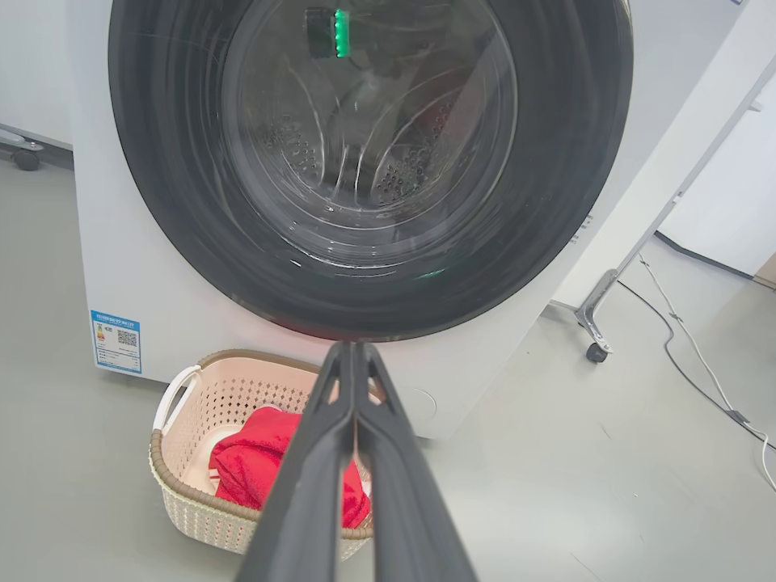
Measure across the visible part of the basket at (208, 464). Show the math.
Real span: about 20.5 cm
Edges: (181, 531), (254, 352)
Span in the image = sqrt((254 - 181)^2 + (531 - 352)^2) = 193 px
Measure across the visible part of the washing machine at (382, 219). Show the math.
Real span: about 51.4 cm
Edges: (79, 219), (588, 219)
Span in the image = 588 - 79 = 509 px
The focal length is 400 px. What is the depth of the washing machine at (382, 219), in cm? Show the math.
Distance from the camera = focal length * real span / span in the image = 400 * 51.4 / 509 = 40.4 cm
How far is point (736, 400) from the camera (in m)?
1.138
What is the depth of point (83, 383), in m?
0.538
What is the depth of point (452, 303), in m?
0.418
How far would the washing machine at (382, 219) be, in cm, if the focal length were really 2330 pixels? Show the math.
Distance from the camera = focal length * real span / span in the image = 2330 * 51.4 / 509 = 235.3 cm
